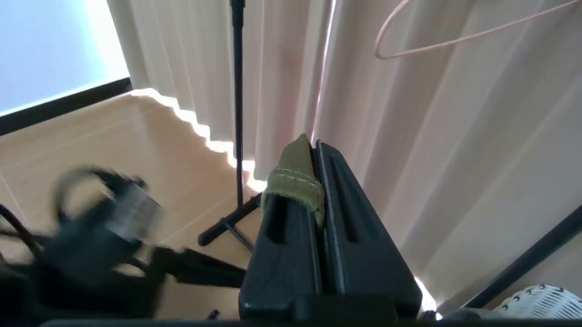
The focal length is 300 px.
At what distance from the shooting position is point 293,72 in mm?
752

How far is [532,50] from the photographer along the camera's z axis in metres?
0.44

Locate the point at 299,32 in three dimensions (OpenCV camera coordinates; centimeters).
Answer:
(2.5, -30.4, 67.6)

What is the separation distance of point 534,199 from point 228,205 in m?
0.91

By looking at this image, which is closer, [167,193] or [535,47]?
[535,47]

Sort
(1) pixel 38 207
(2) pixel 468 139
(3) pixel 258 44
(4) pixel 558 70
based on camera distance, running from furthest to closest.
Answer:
(1) pixel 38 207 > (3) pixel 258 44 > (2) pixel 468 139 > (4) pixel 558 70

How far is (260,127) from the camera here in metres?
0.94

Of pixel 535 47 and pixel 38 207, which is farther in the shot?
pixel 38 207

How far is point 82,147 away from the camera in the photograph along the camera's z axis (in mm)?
1335

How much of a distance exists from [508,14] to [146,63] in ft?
4.07

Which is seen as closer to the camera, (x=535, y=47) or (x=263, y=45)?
(x=535, y=47)

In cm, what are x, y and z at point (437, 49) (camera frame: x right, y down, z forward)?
(26.5, -20.5, 52.1)

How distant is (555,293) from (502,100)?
362 mm

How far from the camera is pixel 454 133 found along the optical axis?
0.60 metres

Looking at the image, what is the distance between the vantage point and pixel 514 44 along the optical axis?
0.45m

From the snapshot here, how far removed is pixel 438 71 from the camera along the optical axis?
54.5 centimetres

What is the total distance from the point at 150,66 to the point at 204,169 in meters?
0.49

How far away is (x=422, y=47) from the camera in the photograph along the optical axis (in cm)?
53.5

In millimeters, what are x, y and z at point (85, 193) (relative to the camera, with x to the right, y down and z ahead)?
(-809, 116, 1169)

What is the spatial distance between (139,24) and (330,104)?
2.743ft

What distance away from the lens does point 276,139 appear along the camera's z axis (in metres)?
0.94

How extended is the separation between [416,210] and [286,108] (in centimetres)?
44.6

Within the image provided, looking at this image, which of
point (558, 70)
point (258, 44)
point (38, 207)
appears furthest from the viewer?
point (38, 207)
